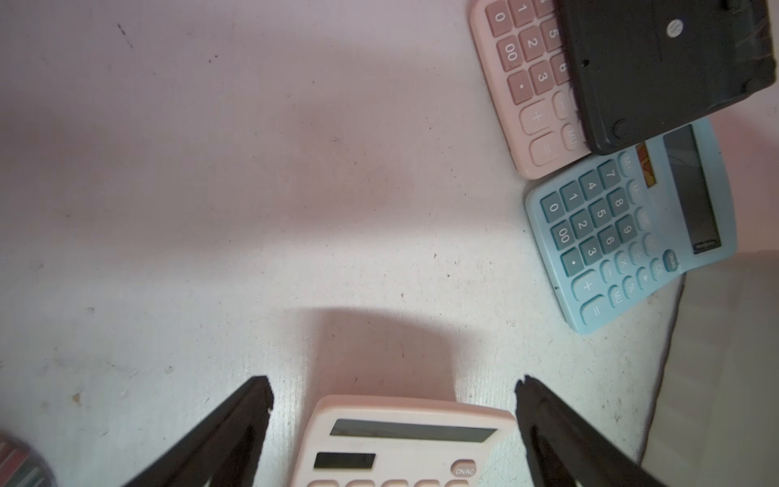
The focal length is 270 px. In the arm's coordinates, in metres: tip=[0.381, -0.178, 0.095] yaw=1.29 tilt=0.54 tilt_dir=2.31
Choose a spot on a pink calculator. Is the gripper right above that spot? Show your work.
Pink calculator: at (401, 442)
Spot straight below the gripper: (351, 322)
Error right in the picture ≈ 0.026 m
Error up in the picture ≈ -0.063 m
Picture right, in the arm's axes = (cos(yaw), sin(yaw)) = (cos(1.29), sin(1.29)) = (0.277, 0.961)
Picture up, in the arm's axes = (-sin(yaw), cos(yaw)) = (-0.961, 0.277)
Move = error right × picture right + error up × picture up = 0.026 × (0.277, 0.961) + (-0.063) × (-0.961, 0.277) = (0.068, 0.008) m
New position = tip + move = (0.381, -0.178) + (0.068, 0.008) = (0.449, -0.170) m
Distance to move = √(0.068² + 0.008²) = 0.068 m
Lined up (within 0.02 m)? 0.068 ≥ 0.02, so no
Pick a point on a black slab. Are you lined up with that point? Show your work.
Black slab: at (662, 62)
Spot straight below the gripper: (351, 322)
Error right in the picture ≈ 0.192 m
Error up in the picture ≈ 0.155 m
Picture right, in the arm's axes = (cos(yaw), sin(yaw)) = (cos(1.29), sin(1.29)) = (0.277, 0.961)
Picture up, in the arm's axes = (-sin(yaw), cos(yaw)) = (-0.961, 0.277)
Move = error right × picture right + error up × picture up = 0.192 × (0.277, 0.961) + 0.155 × (-0.961, 0.277) = (-0.096, 0.227) m
New position = tip + move = (0.381, -0.178) + (-0.096, 0.227) = (0.285, 0.049) m
Distance to move = √((-0.096)² + 0.227²) = 0.246 m
Lined up (within 0.02 m)? 0.246 ≥ 0.02, so no
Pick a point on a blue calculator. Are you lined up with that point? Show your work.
Blue calculator: at (623, 231)
Spot straight below the gripper: (351, 322)
Error right in the picture ≈ 0.204 m
Error up in the picture ≈ 0.054 m
Picture right, in the arm's axes = (cos(yaw), sin(yaw)) = (cos(1.29), sin(1.29)) = (0.277, 0.961)
Picture up, in the arm's axes = (-sin(yaw), cos(yaw)) = (-0.961, 0.277)
Move = error right × picture right + error up × picture up = 0.204 × (0.277, 0.961) + 0.054 × (-0.961, 0.277) = (0.005, 0.211) m
New position = tip + move = (0.381, -0.178) + (0.005, 0.211) = (0.386, 0.033) m
Distance to move = √(0.005² + 0.211²) = 0.211 m
Lined up (within 0.02 m)? 0.211 ≥ 0.02, so no
